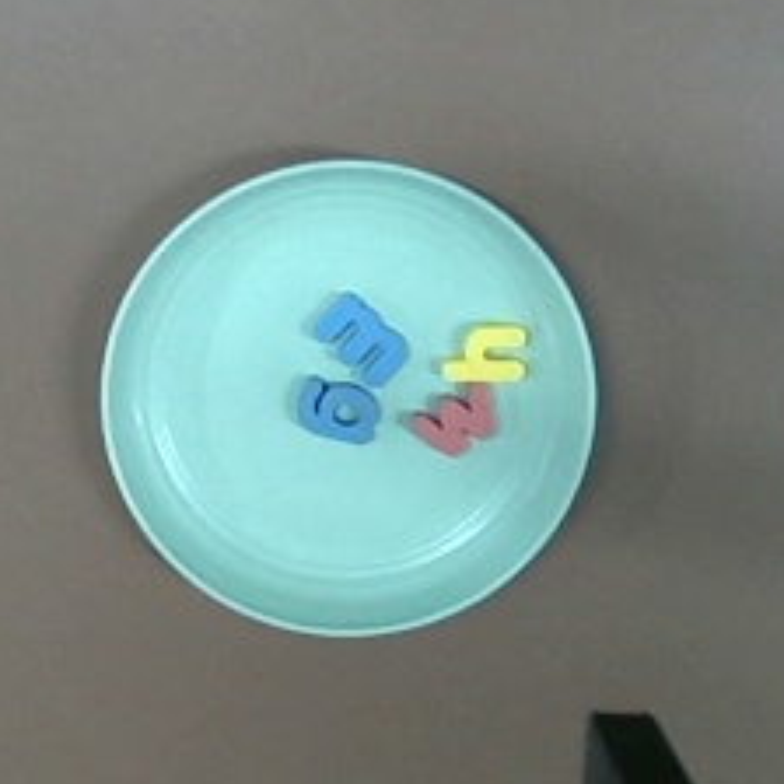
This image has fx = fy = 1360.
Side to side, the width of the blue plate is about 7.8 in.
